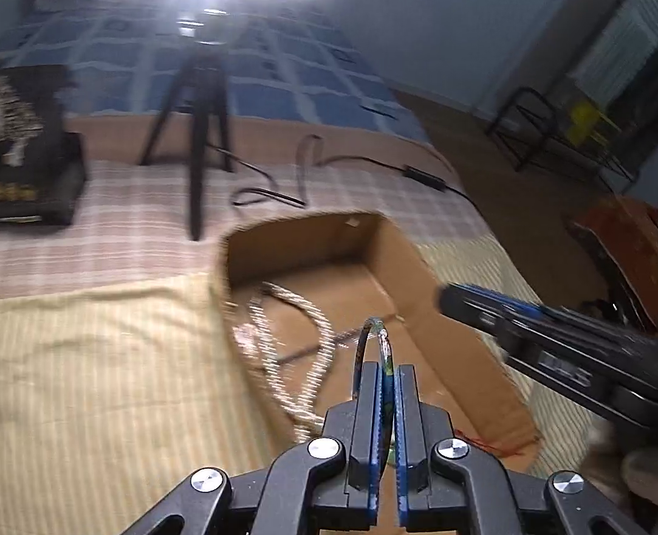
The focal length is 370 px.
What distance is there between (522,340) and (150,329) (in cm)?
25.2

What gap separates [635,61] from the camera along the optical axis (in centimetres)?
130.6

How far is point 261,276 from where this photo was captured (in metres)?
0.321

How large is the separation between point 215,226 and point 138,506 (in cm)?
25.8

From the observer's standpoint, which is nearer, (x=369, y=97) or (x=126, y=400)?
(x=126, y=400)

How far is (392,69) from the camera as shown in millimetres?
1666

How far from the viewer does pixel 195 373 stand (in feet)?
0.842

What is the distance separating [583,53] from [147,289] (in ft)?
6.601

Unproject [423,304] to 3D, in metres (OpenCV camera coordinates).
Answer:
(0.084, 0.033, 0.329)

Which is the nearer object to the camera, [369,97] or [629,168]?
[369,97]

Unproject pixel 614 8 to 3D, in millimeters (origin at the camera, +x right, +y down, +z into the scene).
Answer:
(1279, -1276, 1055)

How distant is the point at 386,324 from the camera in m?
0.341

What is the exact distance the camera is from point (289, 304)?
1.030 feet

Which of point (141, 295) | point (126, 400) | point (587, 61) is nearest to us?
point (126, 400)

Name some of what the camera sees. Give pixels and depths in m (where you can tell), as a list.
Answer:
- yellow striped cloth (50,382)
- open cardboard box (409,255): 0.333 m
- thin blue bangle (370,335)

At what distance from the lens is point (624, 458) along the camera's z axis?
0.356 ft

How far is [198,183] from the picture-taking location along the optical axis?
32.4cm

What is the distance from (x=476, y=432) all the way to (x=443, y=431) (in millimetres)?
254
